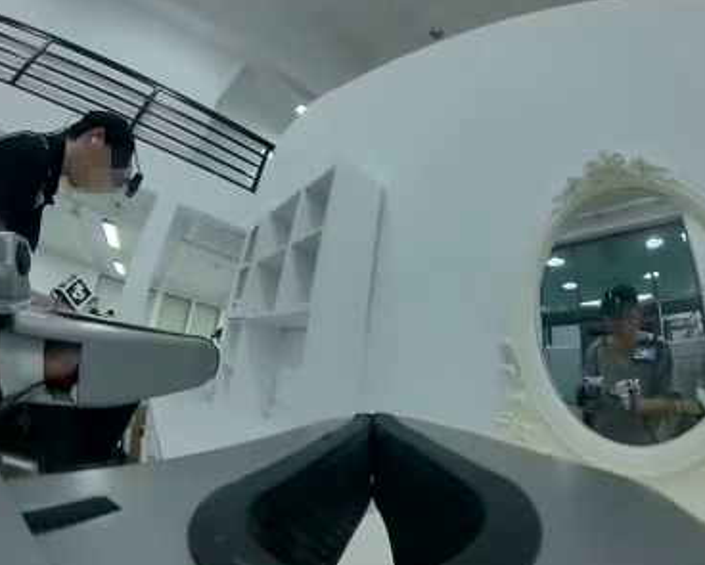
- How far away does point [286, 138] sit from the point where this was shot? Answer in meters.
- 3.033 meters
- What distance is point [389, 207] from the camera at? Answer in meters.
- 1.191 meters
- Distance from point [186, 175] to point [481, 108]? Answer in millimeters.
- 2841 millimeters
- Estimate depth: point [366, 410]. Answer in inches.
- 37.4 inches
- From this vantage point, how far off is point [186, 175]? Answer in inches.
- 106.0 inches
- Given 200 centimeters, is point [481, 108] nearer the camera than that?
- yes
